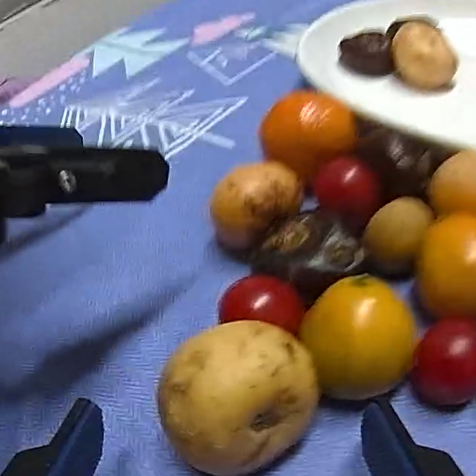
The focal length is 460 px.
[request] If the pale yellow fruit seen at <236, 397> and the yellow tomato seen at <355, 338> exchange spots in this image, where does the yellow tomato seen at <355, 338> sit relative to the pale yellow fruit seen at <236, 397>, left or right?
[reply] left
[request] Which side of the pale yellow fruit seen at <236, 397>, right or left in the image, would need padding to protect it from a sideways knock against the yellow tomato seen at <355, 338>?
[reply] right
